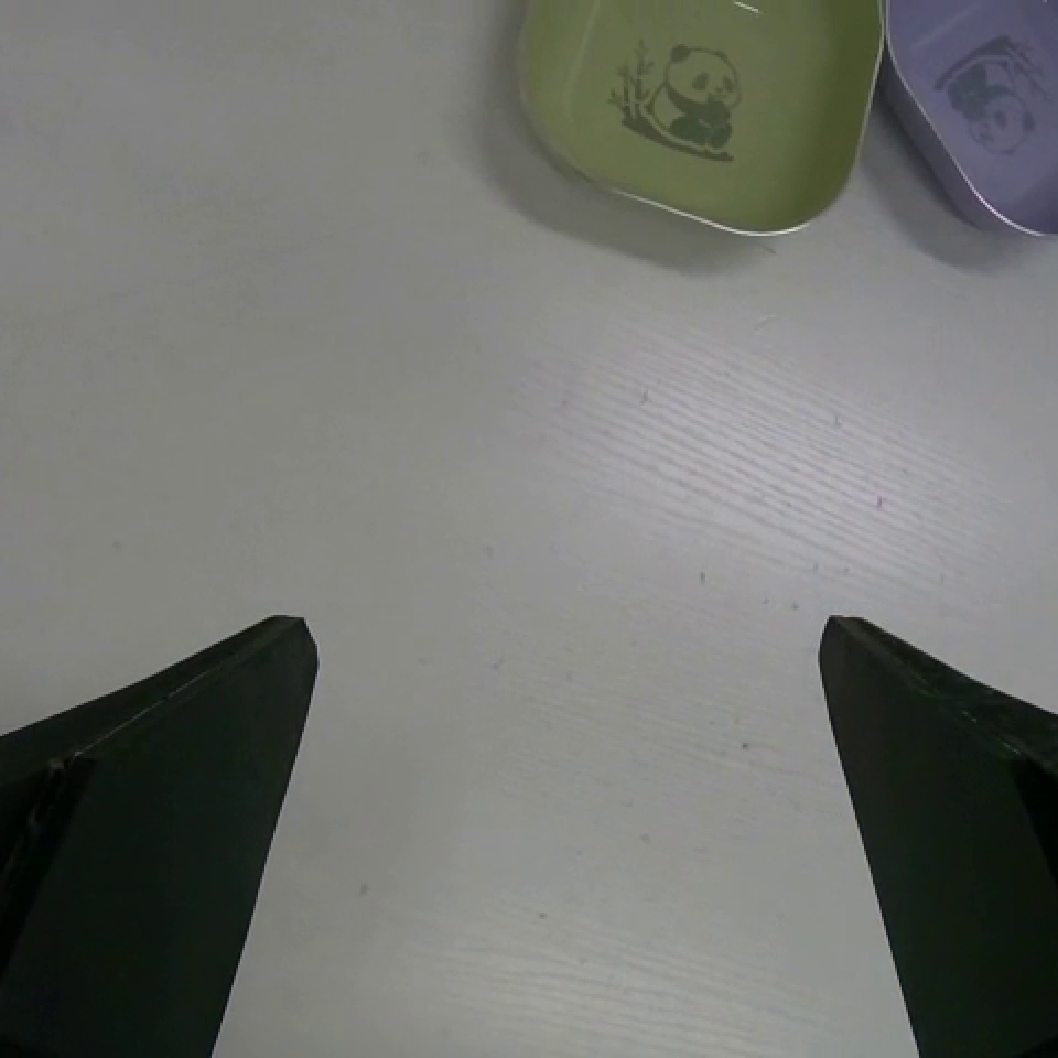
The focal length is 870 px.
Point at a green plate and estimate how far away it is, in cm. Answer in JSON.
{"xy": [719, 111], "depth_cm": 37.3}
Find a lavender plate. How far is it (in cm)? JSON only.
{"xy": [1048, 111], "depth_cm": 40.6}
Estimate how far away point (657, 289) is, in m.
0.364
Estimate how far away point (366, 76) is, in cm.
34.5
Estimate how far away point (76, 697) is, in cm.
31.2
